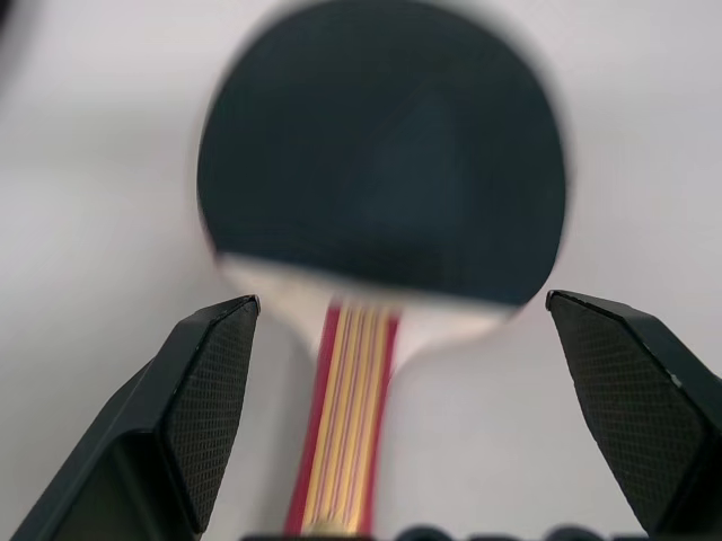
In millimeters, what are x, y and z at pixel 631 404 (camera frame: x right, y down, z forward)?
(48, 23, 73)

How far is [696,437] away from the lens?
0.059 meters

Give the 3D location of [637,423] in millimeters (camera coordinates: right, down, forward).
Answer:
(48, 26, 71)

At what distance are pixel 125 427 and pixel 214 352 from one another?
0.069 ft

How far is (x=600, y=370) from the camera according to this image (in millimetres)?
83

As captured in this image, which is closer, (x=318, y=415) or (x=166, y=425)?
(x=166, y=425)

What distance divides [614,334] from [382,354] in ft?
0.280

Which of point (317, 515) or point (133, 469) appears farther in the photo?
point (317, 515)

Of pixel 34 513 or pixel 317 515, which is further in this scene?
pixel 317 515

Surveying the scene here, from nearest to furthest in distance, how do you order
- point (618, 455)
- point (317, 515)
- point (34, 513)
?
point (34, 513), point (618, 455), point (317, 515)

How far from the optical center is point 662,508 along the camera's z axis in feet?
0.216

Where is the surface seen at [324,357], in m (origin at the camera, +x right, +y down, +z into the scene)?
(-0.008, 0.032, 0.154)

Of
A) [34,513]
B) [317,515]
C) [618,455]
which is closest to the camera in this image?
[34,513]

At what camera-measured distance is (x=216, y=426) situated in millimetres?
76

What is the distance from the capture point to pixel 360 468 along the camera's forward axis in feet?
0.465

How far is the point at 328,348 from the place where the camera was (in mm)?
154

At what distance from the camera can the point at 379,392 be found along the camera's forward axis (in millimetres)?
151

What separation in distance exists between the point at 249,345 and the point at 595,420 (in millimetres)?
72

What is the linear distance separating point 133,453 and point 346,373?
9.9 centimetres

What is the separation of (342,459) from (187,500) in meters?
0.085

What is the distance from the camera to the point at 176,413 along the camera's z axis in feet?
0.203

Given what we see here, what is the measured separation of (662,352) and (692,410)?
0.038 ft

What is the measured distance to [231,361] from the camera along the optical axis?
87 millimetres
